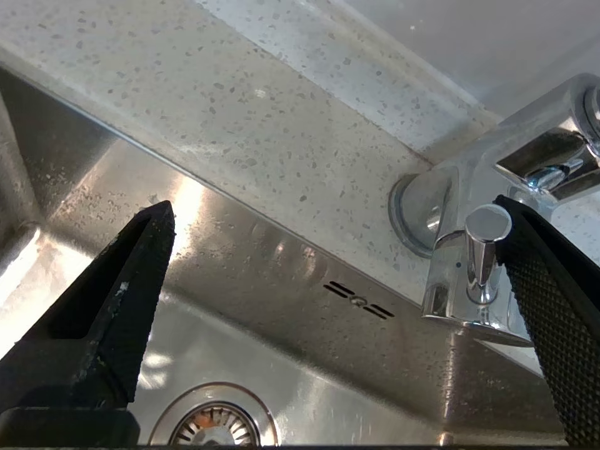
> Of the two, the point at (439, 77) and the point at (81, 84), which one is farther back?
the point at (439, 77)
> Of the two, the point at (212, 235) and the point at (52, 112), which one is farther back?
the point at (212, 235)
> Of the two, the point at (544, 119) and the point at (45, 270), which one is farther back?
the point at (45, 270)
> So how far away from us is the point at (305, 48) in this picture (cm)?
24.0 centimeters
